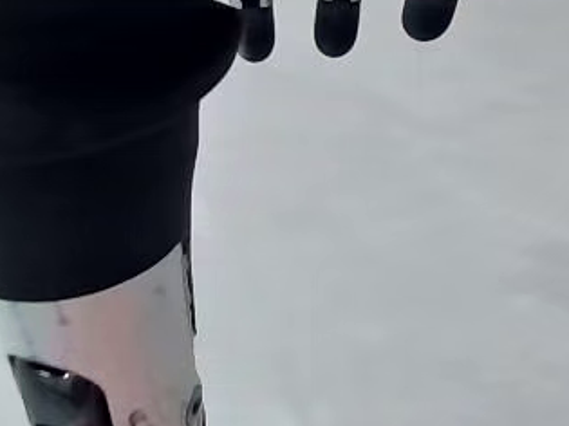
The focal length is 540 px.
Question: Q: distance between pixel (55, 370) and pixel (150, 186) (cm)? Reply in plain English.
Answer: About 2.8cm.

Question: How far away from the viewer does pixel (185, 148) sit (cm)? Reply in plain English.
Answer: About 6.4cm from the camera.

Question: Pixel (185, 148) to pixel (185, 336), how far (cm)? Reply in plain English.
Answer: It comes to 2.9cm.

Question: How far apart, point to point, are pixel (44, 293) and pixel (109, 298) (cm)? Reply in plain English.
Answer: The distance is about 0.7cm.

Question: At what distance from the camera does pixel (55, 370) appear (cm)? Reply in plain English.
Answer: Estimated at 6.9cm.

